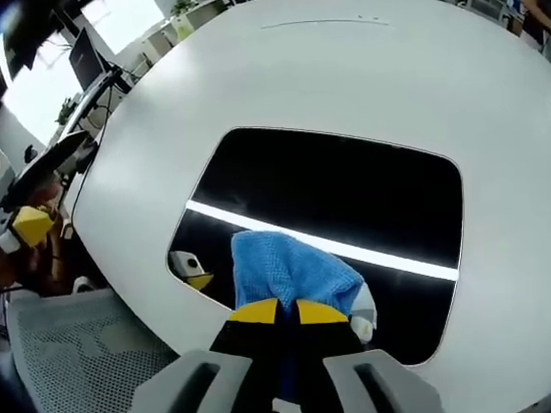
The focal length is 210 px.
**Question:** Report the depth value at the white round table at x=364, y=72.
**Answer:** It's roughly 20.7 centimetres from the lens.

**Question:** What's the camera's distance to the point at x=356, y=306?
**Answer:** 11.4 centimetres, roughly.

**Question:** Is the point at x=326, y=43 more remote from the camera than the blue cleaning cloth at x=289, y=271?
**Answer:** yes

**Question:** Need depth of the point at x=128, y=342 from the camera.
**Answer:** Maybe 15.4 centimetres.

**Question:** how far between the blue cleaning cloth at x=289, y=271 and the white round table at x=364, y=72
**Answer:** Around 24.5 centimetres, point to point.

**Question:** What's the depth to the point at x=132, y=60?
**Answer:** Approximately 291.9 centimetres.

